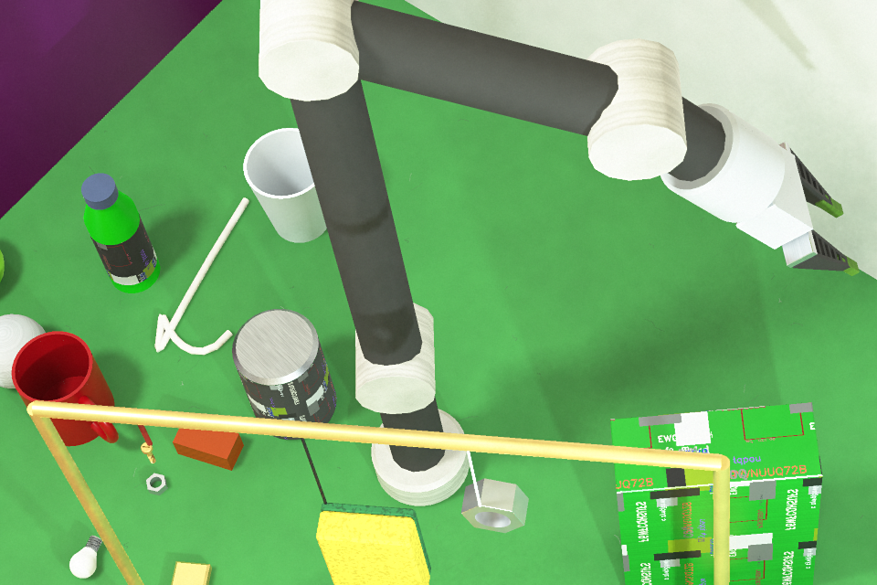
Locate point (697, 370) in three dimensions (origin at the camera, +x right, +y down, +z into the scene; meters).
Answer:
(0.226, 0.068, 1.920)

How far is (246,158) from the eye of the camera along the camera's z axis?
1976 millimetres

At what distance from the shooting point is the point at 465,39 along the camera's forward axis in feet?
4.521

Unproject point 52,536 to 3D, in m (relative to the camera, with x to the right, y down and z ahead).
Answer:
(-0.335, 0.211, 1.908)

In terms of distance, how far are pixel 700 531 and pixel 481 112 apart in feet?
1.786

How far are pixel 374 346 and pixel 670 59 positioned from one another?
0.380 meters

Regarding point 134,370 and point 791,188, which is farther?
point 134,370

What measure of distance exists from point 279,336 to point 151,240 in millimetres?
253

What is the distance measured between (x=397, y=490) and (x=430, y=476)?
0.031m

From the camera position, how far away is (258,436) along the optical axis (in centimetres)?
193.5

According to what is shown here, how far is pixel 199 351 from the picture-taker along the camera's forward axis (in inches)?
77.92

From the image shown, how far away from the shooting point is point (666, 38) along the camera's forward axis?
1.883 metres

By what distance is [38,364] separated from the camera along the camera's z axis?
194.3 centimetres

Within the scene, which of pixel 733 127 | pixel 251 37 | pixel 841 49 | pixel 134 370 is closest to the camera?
pixel 733 127

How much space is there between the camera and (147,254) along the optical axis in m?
1.995

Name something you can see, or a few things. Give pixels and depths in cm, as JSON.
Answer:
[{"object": "nut", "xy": [495, 505], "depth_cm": 149.1}, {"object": "block", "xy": [209, 446], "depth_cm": 190.9}]

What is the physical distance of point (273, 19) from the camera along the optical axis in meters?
1.350

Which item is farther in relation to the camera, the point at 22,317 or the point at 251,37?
the point at 251,37
